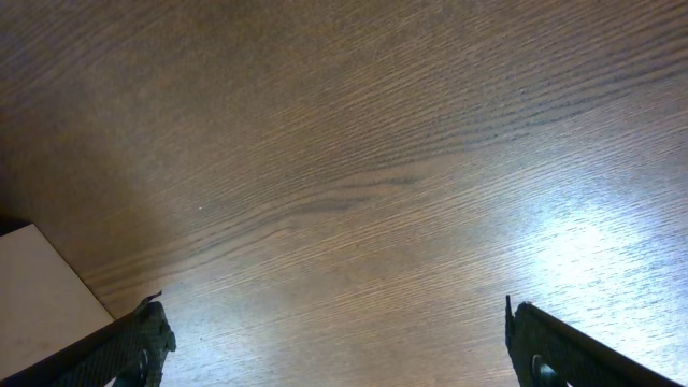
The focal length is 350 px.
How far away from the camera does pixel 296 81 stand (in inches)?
9.18

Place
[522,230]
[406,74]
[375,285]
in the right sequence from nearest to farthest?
[406,74] < [522,230] < [375,285]

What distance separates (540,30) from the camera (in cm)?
20.4

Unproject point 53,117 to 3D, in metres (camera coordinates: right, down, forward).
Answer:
(-0.223, -0.058, 0.267)

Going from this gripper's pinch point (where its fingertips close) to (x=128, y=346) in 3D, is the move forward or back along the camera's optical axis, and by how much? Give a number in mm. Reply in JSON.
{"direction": "back", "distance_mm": 18}

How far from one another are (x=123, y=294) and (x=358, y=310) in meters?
0.217

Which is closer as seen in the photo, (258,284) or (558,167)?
(558,167)

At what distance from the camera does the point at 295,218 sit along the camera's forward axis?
26.8cm

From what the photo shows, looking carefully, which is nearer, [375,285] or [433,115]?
[433,115]

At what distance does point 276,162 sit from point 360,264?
0.102m

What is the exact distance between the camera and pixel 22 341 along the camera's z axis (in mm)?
264

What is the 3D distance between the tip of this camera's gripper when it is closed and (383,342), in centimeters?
22.4

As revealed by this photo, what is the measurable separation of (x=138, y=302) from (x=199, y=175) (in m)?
0.149

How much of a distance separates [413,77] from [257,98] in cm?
10.6

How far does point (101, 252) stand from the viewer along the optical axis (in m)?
0.306

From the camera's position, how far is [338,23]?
8.57 inches

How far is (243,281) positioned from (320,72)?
181mm

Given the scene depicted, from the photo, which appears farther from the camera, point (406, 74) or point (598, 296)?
point (598, 296)

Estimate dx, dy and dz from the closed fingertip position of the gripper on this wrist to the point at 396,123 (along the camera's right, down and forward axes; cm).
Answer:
(3.7, -8.1, 13.8)

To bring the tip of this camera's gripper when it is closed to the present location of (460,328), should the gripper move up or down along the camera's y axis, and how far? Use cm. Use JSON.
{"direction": "down", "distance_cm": 7.5}

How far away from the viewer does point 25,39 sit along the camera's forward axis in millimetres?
249

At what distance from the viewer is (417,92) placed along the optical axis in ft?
0.738

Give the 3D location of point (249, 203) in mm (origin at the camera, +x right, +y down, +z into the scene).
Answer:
(-70, 9, 269)

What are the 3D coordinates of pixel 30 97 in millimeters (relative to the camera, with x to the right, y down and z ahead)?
(-237, -73, 264)

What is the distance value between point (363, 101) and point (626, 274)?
8.78 inches

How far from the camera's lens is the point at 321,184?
0.837 ft

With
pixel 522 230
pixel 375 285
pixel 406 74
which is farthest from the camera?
pixel 375 285
